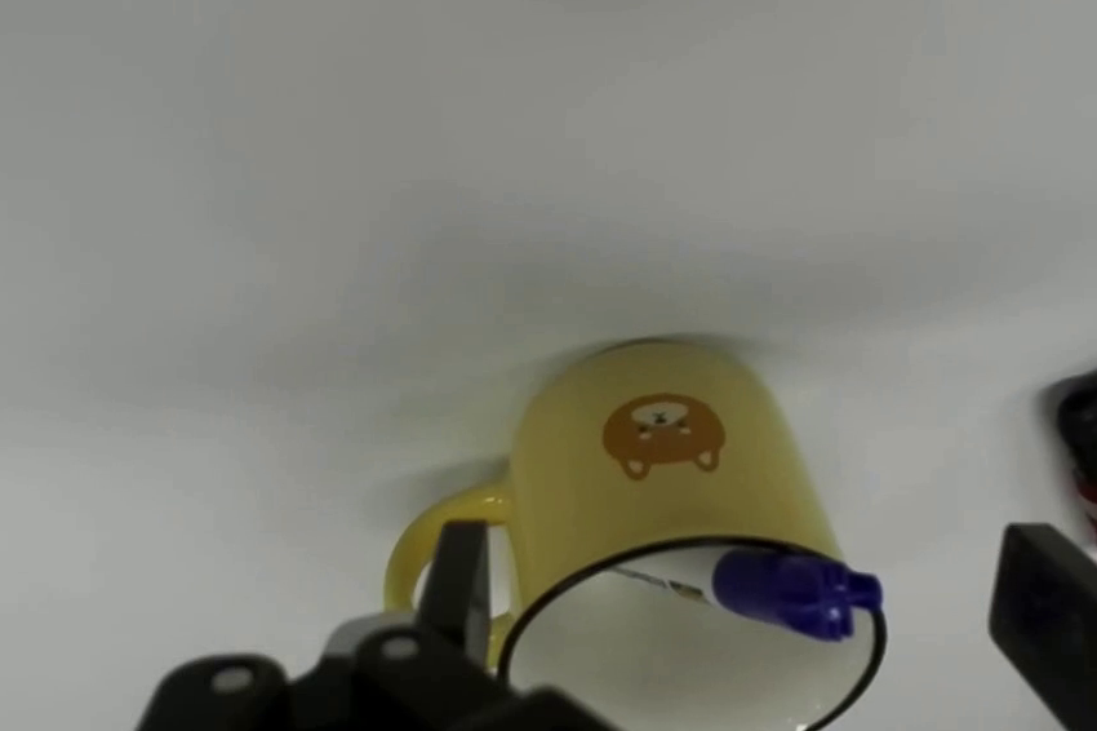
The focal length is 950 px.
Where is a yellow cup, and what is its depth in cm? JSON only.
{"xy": [662, 490], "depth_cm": 21.9}
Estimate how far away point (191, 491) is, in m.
0.299
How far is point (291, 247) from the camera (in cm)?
24.4
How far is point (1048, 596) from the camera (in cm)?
14.2
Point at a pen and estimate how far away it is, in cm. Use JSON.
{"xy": [789, 593], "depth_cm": 19.3}
